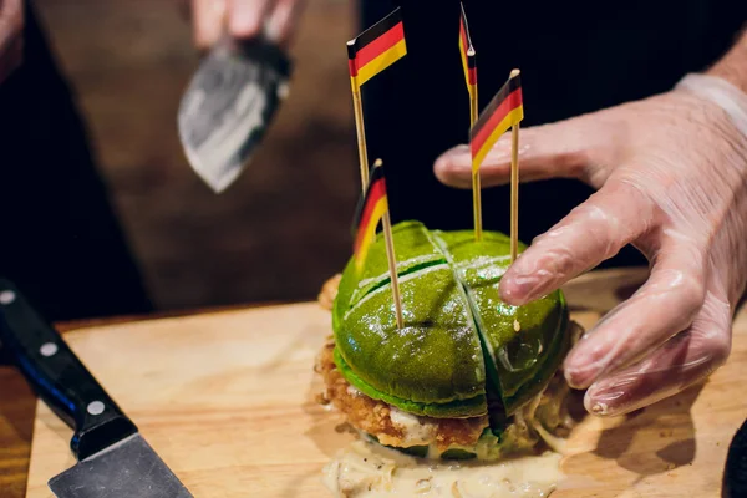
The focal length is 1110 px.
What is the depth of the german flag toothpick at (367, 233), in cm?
41.6
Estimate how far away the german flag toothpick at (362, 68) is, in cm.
44.4
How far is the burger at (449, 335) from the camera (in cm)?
47.8
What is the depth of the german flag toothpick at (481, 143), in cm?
43.0
